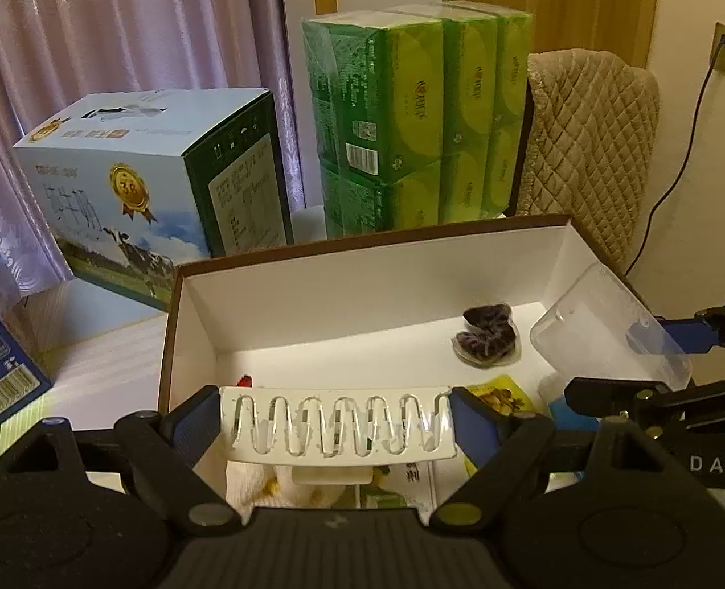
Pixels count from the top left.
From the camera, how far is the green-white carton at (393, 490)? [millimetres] Around 269 mm
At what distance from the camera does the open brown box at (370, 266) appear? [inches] Around 13.4 in
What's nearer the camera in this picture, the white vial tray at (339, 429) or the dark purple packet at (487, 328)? The white vial tray
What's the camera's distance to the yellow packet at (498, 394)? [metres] Around 0.342 m
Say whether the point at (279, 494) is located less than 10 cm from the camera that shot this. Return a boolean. False
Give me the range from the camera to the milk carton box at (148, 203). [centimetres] Around 30.3 cm
